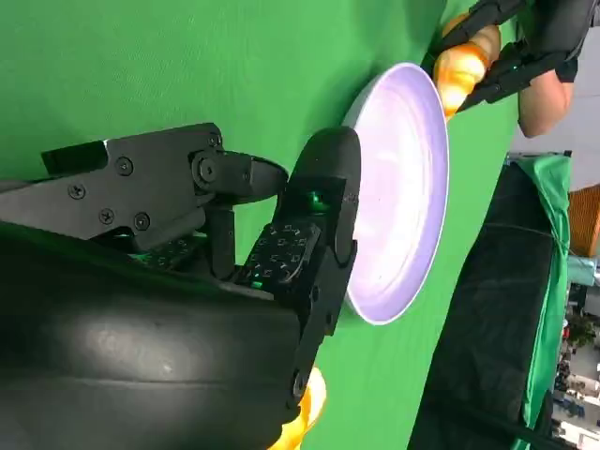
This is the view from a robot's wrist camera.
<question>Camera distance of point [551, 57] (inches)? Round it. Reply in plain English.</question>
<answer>I'd estimate 11 inches.</answer>
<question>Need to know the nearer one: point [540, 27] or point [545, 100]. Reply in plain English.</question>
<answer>That's point [540, 27].</answer>
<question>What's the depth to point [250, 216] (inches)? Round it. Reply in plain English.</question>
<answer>That's 8 inches.</answer>
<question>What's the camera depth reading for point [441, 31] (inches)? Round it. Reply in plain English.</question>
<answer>It's roughly 13 inches from the lens.</answer>
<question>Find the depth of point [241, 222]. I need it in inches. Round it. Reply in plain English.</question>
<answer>8 inches from the camera.</answer>
